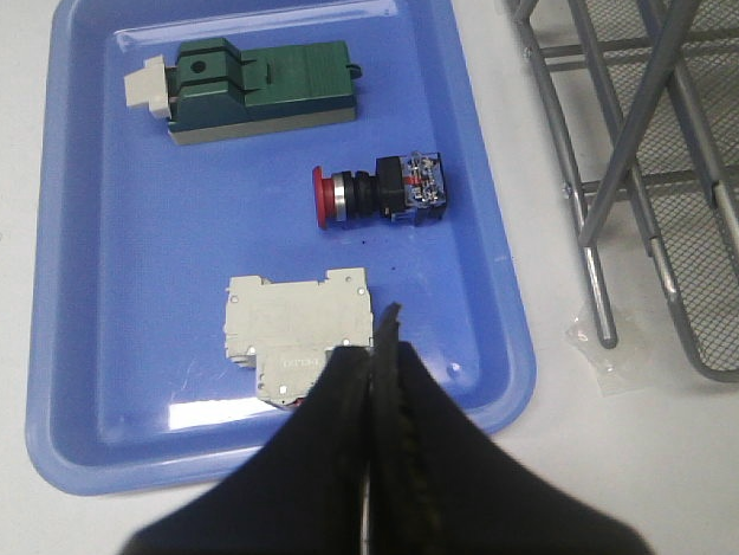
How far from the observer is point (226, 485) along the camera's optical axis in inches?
2.80

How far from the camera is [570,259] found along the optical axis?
350 mm

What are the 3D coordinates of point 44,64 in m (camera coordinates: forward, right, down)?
(0.405, -0.229, -0.150)

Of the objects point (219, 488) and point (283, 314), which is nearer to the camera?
point (219, 488)

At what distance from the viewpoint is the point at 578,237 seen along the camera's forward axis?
33.4 centimetres

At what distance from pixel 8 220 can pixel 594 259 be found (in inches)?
14.10

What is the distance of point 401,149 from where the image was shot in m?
0.373

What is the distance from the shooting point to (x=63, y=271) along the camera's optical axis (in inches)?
12.99

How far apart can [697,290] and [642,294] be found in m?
0.029

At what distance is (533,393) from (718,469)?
0.330ft

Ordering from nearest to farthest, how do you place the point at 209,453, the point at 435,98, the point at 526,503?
the point at 526,503 < the point at 209,453 < the point at 435,98

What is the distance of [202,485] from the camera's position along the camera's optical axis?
12.28 inches

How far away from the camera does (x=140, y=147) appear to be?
0.379m

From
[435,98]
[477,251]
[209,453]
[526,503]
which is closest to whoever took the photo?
[526,503]

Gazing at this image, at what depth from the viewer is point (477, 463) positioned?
0.075 m

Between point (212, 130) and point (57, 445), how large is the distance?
198 mm

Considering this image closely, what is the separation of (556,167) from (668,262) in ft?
0.387

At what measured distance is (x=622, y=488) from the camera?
1.022ft

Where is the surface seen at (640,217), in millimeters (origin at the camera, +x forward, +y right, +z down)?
(276, 129, -29)

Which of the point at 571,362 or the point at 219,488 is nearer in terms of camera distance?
the point at 219,488

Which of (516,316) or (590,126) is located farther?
(590,126)

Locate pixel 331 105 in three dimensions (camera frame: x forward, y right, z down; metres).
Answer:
(0.361, -0.024, -0.108)
